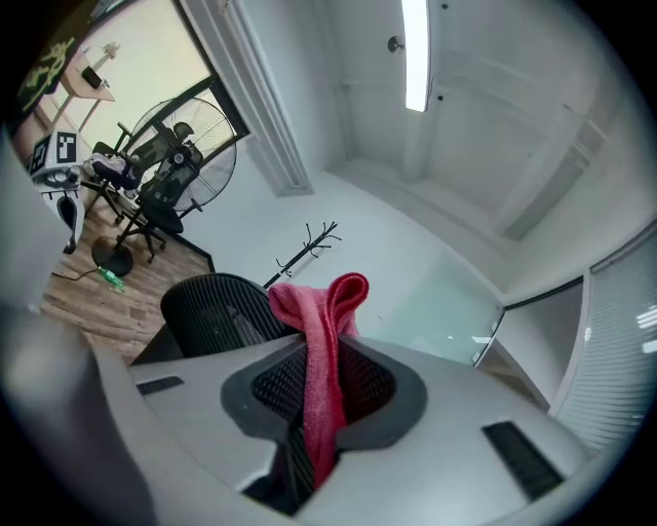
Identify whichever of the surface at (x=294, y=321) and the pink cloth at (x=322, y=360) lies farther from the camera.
the surface at (x=294, y=321)
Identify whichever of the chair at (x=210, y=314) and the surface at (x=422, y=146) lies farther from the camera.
the surface at (x=422, y=146)
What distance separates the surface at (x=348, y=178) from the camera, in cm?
approximately 236.4 centimetres
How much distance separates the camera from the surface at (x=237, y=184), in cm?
approximately 202.4 centimetres
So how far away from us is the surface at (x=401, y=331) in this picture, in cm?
approximately 121.4 centimetres
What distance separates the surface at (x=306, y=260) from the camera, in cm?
approximately 177.1 centimetres
